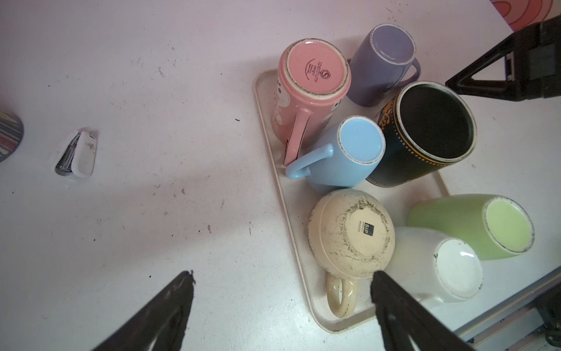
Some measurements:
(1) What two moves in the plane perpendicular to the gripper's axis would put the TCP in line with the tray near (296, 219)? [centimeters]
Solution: In the end effector's frame, pointing the fingers straight at the tray near (296, 219) calls for a shift of 2.4 cm to the right and 10.0 cm down.
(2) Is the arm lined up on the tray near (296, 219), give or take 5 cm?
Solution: No.
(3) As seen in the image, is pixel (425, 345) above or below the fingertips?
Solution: Pixel (425, 345) appears below the fingertips in the image.
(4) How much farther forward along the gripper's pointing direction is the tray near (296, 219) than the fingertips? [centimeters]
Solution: Along the gripper's pointing direction, the tray near (296, 219) lies ahead of the fingertips by 16.9 cm.
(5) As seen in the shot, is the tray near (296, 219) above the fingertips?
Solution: Yes.
